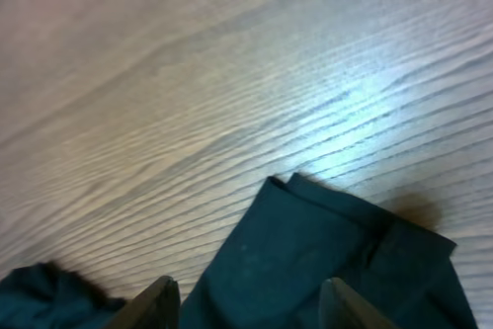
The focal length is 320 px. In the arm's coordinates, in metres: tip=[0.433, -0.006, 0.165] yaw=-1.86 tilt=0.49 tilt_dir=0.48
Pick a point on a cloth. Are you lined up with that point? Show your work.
Cloth: pixel (311, 236)
Spot straight below the gripper: (322, 206)
Error right in the image ≈ -0.007 m
Error up in the image ≈ -0.024 m
Image right, in the arm's axes = (cos(yaw), sin(yaw)) = (cos(-1.86), sin(-1.86)) = (-0.285, -0.958)
Image up, in the arm's axes = (-sin(yaw), cos(yaw)) = (0.958, -0.285)
Move = error right × image right + error up × image up = -0.007 × (-0.285, -0.958) + (-0.024) × (0.958, -0.285) = (-0.021, 0.014) m
Target = tip + move = (0.433, -0.006) + (-0.021, 0.014) = (0.412, 0.008) m
Length of the move = √((-0.021)² + 0.014²) = 0.025 m
Lined up (within 0.02 m)? 0.025 ≥ 0.02, so no
